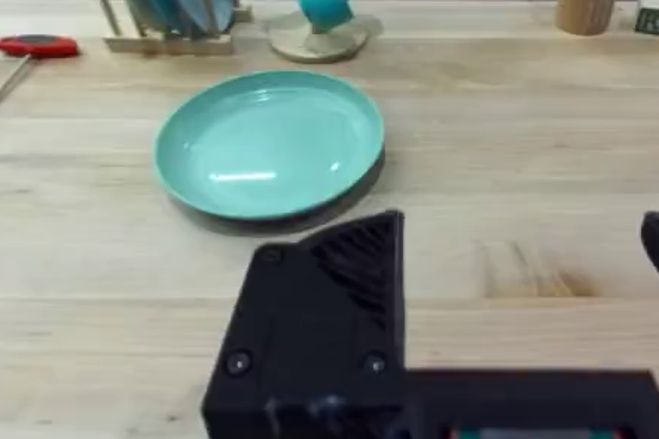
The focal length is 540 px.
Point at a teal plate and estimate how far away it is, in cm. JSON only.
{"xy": [269, 143], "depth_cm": 44.6}
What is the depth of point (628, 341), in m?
0.329
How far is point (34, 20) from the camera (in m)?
0.602
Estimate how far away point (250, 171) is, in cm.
42.4
